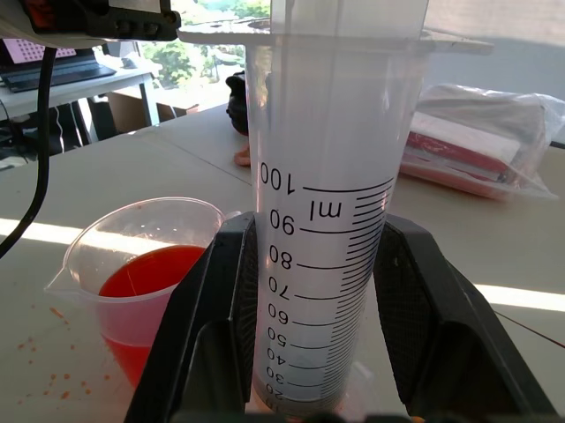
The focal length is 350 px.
Let me check the distance from the upright syringe at pixel (x=323, y=221) to pixel (x=380, y=272). Report lengths in centimetres.
=> 2.3 cm
From this vantage point, how far off is the upright syringe at pixel (x=323, y=221) (centimetres)?
=> 7.2 cm
Tell me which of pixel (x=380, y=272) and pixel (x=414, y=161) sits nearer to the lens.
=> pixel (x=380, y=272)
By how much does the camera's distance to pixel (x=177, y=250) exceed its distance to pixel (x=384, y=159) (centimetres)?
=> 17.1 cm
So how much further back is pixel (x=471, y=195) than pixel (x=360, y=91), then (centimetres)?
=> 35.7 cm
How far does the camera sit from pixel (x=257, y=148) (centimetres)?
=> 7.5 cm
Estimate the distance that separates pixel (x=384, y=159) and pixel (x=360, y=91). Report lengths in centimetres.
=> 1.5 cm
